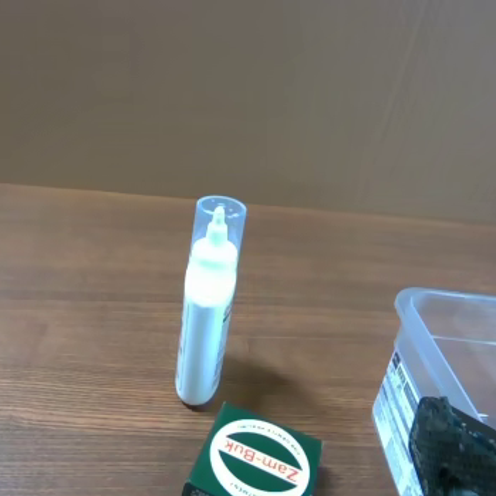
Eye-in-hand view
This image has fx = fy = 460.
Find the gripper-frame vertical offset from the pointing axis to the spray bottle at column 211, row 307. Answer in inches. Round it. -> down 3
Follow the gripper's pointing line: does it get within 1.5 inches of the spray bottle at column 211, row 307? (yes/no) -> no
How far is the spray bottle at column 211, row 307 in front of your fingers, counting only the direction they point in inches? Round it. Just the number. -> 6
